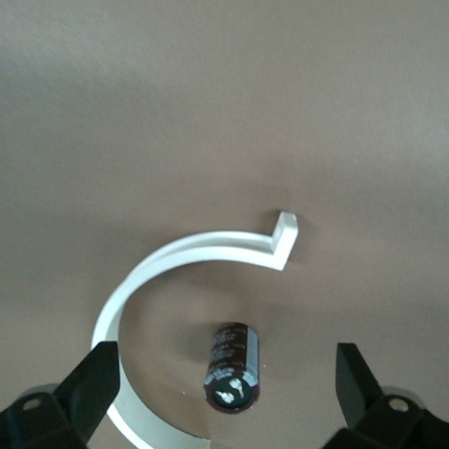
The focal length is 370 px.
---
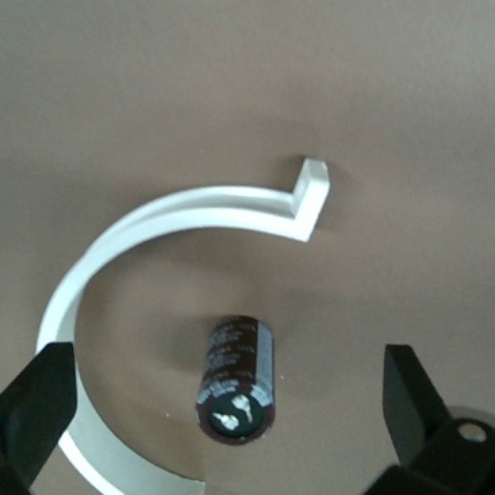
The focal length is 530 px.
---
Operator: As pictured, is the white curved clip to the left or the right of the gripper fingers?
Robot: left
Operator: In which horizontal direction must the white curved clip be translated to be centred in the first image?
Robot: right
